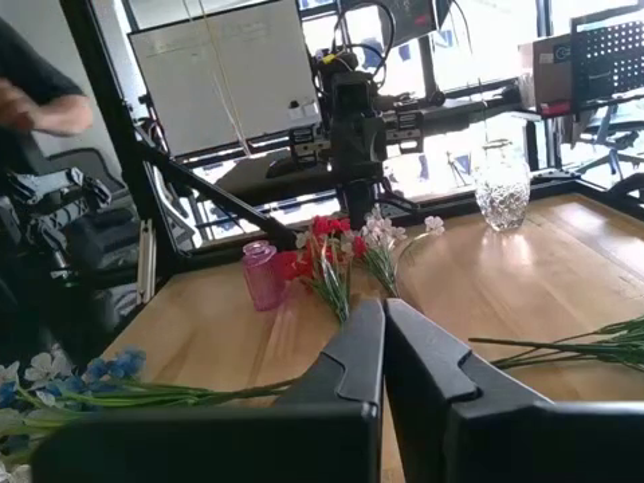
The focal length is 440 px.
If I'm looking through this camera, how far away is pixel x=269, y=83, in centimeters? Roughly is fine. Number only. 327
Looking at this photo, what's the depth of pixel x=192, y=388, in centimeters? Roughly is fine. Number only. 42
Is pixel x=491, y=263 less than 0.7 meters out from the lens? Yes.
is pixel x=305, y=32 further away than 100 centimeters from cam Yes.
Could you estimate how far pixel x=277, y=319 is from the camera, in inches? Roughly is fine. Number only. 21
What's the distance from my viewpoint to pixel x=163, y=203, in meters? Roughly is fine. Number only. 0.77
